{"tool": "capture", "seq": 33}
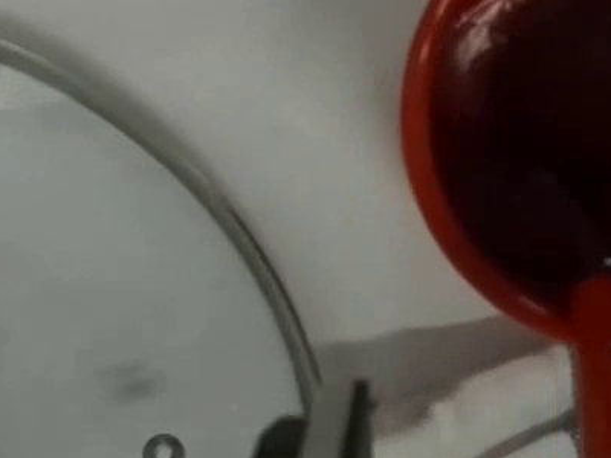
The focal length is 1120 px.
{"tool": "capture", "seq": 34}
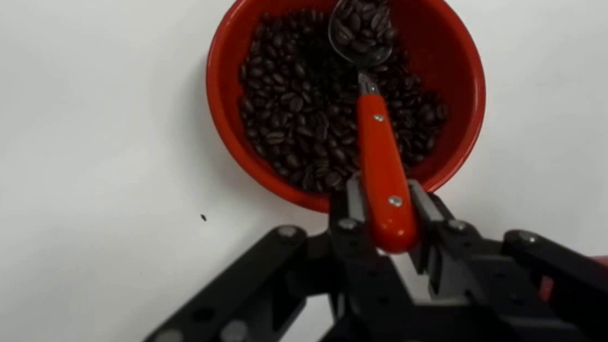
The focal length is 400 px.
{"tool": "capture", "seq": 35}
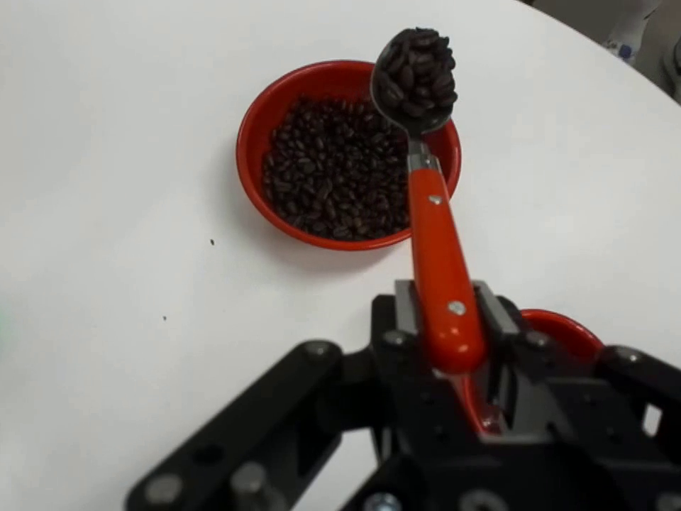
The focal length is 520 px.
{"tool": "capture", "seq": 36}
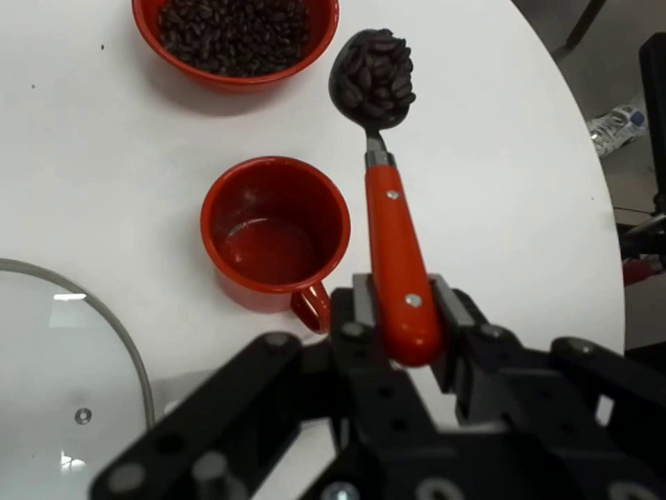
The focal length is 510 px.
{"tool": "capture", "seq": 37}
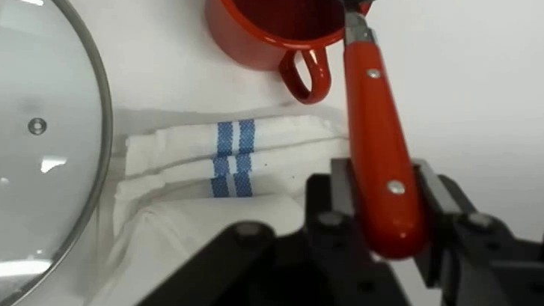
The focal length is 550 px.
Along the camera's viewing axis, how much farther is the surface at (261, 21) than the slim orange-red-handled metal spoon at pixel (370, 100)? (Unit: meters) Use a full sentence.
Relative to the camera, the surface at (261, 21) is deeper than the slim orange-red-handled metal spoon at pixel (370, 100) by 0.184 m.

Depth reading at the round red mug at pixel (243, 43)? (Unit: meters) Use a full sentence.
The round red mug at pixel (243, 43) has a depth from the camera of 0.314 m.

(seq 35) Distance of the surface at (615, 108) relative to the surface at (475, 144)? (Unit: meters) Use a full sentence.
The estimated distance from the surface at (615, 108) to the surface at (475, 144) is 0.138 m.

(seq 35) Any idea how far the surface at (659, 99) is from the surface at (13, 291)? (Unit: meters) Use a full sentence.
Going straight from the surface at (659, 99) to the surface at (13, 291) covers 0.569 m.

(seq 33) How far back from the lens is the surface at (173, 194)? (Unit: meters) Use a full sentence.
The estimated depth of the surface at (173, 194) from the camera is 0.291 m.

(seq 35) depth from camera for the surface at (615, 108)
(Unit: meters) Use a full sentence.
From the lens, the surface at (615, 108) is about 0.474 m away.

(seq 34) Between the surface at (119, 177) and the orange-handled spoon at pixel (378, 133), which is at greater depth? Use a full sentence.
Of the surface at (119, 177) and the orange-handled spoon at pixel (378, 133), the more remote from the camera is the surface at (119, 177).

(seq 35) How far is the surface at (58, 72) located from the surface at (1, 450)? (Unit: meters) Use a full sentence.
The distance separating the surface at (58, 72) and the surface at (1, 450) is roughly 0.324 m.

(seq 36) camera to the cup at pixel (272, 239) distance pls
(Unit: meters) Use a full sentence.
The cup at pixel (272, 239) lies at roughly 0.387 m from the camera.

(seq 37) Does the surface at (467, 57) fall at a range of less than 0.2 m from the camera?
No

